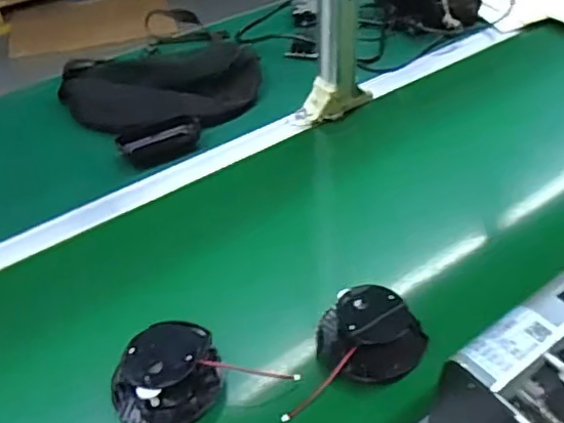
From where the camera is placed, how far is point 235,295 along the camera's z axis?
0.921 meters

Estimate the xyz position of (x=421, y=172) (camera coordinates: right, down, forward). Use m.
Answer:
(0.233, -0.065, 1.003)

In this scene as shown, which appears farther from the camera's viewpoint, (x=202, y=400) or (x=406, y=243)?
(x=406, y=243)

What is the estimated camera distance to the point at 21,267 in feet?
2.431

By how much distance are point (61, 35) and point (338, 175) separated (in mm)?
2121

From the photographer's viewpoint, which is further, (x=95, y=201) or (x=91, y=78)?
(x=91, y=78)

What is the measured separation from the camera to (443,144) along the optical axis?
3.305 ft

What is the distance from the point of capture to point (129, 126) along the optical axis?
2.661 feet

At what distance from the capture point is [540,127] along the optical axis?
96.8 centimetres

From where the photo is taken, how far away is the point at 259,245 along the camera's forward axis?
0.937 meters

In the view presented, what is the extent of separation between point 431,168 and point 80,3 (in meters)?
2.219

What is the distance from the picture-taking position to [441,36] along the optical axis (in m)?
0.989

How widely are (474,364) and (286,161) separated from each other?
0.595 m

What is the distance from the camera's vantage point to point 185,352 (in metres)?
0.503

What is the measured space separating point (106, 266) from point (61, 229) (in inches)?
5.83

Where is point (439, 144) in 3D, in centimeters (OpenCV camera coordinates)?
(26.3, -11.1, 100.8)

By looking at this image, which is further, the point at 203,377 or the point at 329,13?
the point at 329,13

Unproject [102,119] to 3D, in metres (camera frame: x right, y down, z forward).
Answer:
(-0.239, -0.123, 0.806)

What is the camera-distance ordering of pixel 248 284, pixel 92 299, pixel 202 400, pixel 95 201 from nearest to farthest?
pixel 202 400, pixel 95 201, pixel 92 299, pixel 248 284

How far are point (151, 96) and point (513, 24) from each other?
623 mm

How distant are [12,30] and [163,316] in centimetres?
202.7

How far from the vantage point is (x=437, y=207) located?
100.3 cm

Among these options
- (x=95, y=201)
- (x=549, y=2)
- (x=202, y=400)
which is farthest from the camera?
(x=549, y=2)
